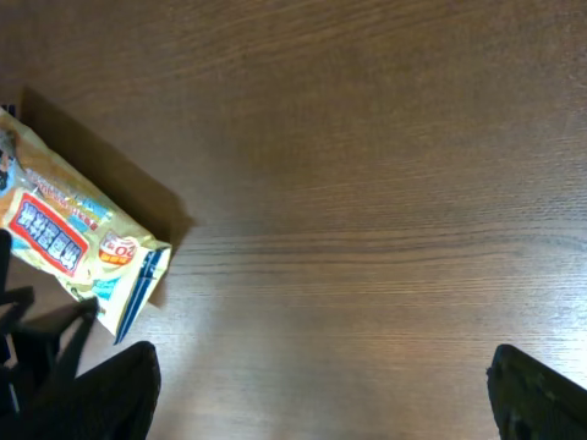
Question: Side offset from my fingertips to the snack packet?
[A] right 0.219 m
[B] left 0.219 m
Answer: [B] left 0.219 m

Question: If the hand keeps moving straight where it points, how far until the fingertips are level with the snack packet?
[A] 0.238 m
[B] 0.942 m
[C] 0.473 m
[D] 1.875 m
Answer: [A] 0.238 m

